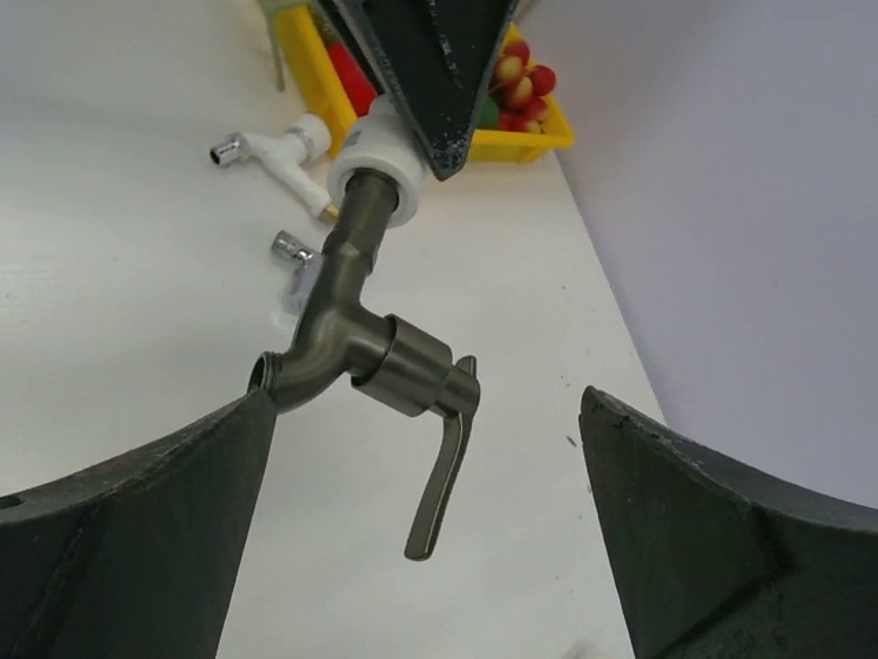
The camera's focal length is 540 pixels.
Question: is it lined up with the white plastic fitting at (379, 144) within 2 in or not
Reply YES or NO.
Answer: YES.

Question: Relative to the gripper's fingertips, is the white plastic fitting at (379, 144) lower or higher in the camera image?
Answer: Higher.

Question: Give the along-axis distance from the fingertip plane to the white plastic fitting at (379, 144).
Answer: 104 mm.

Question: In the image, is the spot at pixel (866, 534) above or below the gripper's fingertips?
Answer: Below.

